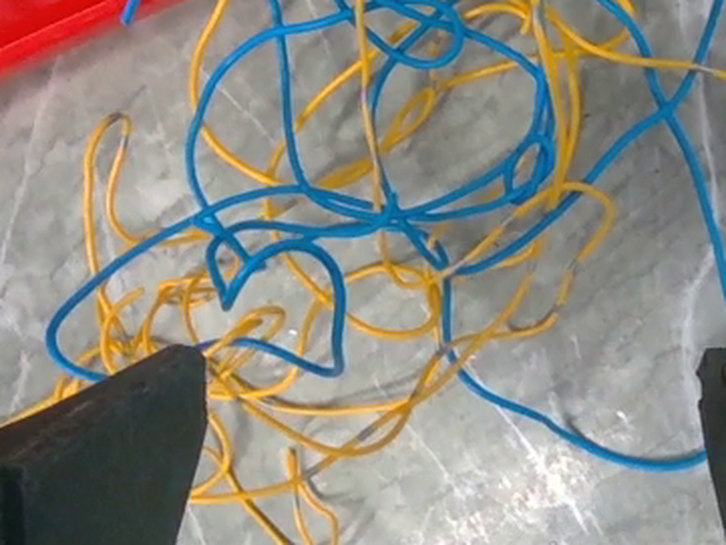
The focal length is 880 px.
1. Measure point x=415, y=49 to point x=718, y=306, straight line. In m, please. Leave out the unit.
0.093
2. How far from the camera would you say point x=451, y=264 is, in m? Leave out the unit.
0.212
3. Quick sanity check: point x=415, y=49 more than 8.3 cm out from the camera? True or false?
true
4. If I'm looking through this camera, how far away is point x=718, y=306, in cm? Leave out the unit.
19.4
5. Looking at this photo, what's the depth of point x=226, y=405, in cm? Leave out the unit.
24.1
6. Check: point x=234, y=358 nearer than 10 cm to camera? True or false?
false
